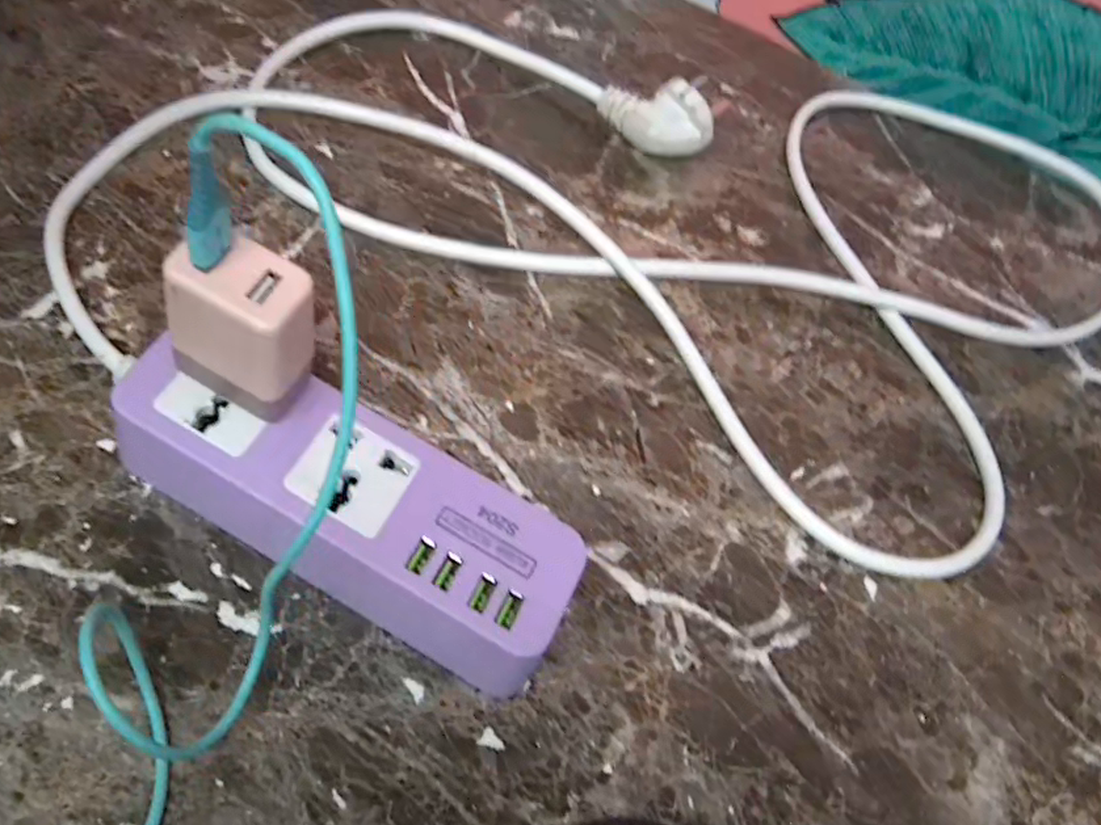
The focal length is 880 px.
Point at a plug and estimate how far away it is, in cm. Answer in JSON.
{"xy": [243, 308], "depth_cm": 25.1}
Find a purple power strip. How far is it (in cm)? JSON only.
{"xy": [435, 555], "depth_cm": 27.5}
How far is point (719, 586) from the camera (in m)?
0.326
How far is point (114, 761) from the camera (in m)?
0.257
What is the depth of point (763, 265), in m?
0.426
